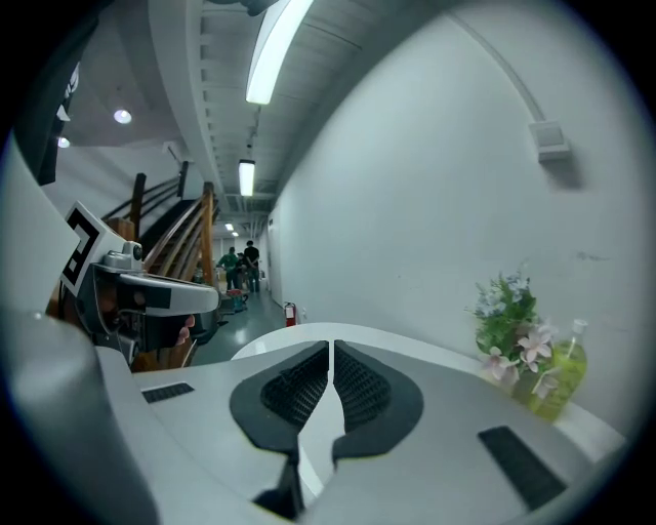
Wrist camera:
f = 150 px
distance camera the spot at (391, 209)
A rough figure will do. Answer in a sentence.
The spot at (391, 209) sits about 630 millimeters away.
What's the distance to the spot at (312, 293) from the camera position? A rough figure will do. Tell me briefly.
1516 millimeters from the camera.
Pick the farther one: the spot at (236, 155) or the spot at (458, 171). Answer in a sentence.
The spot at (236, 155) is the more distant one.
Which is nearer to the camera, would you say: the spot at (401, 169) or the spot at (474, 283)? Tell me briefly.
The spot at (474, 283), it seems.
please estimate depth for the spot at (290, 319)
A rough figure will do. Tell me briefly.
Somewhere near 1941 millimeters.
Using depth, how far is the spot at (391, 209) from the spot at (474, 283)? A rough figure will do. Tell me briefly.
Roughly 431 millimeters in a straight line.
